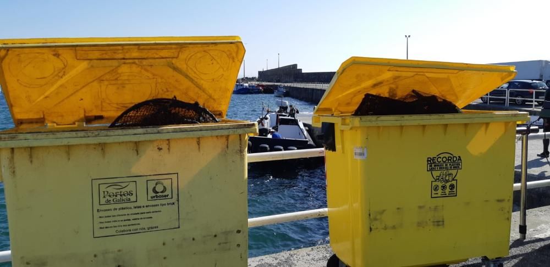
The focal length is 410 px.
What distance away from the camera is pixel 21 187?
226 centimetres

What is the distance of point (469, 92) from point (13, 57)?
11.4ft

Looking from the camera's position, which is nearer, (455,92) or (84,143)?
(84,143)

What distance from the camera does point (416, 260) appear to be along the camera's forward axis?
9.58 feet

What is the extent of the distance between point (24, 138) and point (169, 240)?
38.3 inches

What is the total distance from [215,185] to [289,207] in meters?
10.5

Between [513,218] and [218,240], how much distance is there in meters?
3.38

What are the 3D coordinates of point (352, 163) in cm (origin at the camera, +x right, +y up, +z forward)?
(53, -21, 282)

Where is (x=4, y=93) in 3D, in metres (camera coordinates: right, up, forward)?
(-1.85, 0.28, 2.82)

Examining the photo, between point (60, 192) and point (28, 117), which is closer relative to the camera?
point (60, 192)

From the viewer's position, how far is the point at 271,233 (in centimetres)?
957

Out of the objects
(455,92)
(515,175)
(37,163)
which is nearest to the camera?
(37,163)

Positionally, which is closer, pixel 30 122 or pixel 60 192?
pixel 60 192

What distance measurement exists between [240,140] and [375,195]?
39.1 inches

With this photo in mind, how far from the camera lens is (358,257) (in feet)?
9.39

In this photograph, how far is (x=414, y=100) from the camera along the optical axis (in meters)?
3.28

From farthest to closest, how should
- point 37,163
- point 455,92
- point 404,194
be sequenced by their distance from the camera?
point 455,92 → point 404,194 → point 37,163

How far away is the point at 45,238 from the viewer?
7.57 ft

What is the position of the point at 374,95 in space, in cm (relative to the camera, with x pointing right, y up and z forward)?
(76, 29, 315)

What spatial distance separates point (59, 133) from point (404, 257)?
2.36 metres

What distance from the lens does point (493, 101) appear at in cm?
2394

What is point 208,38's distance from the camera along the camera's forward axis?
270cm

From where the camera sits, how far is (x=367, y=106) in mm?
3156
